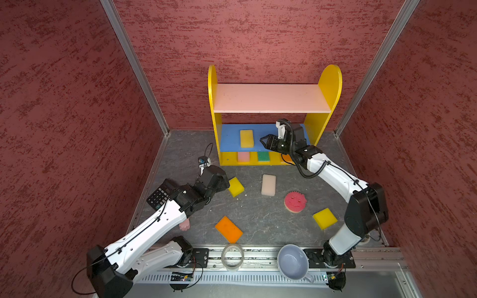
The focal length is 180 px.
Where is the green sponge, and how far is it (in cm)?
(262, 156), 106.3 cm
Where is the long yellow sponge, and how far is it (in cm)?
(246, 135), 98.8 cm
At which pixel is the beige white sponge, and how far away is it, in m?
(268, 188), 0.942 m
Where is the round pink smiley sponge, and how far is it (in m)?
(295, 202), 0.883 m
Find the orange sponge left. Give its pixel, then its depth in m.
(225, 225), 0.824 m
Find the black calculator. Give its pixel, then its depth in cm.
(166, 184), 94.6 cm
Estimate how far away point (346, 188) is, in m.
0.49
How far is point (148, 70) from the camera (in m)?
0.95
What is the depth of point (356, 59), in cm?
90.3
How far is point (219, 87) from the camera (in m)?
0.85
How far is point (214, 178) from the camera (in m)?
0.56
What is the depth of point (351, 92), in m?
1.05
